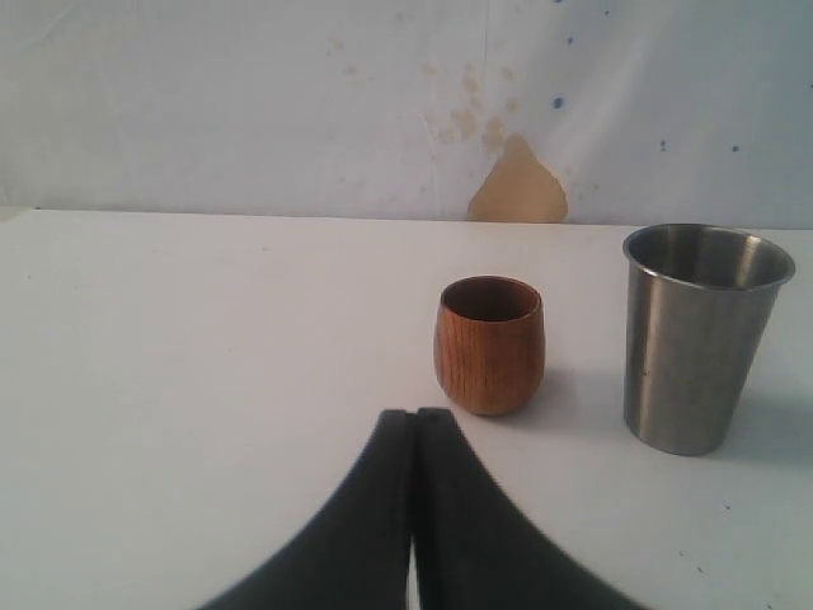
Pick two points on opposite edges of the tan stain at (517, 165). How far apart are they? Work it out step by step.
Physical size: about 9.8 cm
Endpoints: (517, 134), (517, 221)
Size in pixels = 221 - 134 = 87 px
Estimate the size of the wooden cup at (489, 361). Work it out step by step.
Physical size: about 9.8 cm
Endpoints: (489, 276), (489, 414)
Size in pixels = 414 - 276 = 138 px
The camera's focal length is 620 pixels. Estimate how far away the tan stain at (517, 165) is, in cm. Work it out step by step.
Distance from the camera = focal length * physical size / size in pixels = 620 * 9.8 / 87 = 69.8 cm
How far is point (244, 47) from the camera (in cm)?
65.0
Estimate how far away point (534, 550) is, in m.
0.07
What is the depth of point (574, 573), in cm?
6.7
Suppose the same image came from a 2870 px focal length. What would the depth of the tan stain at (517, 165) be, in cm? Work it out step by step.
Distance from the camera = focal length * physical size / size in pixels = 2870 * 9.8 / 87 = 323.3 cm
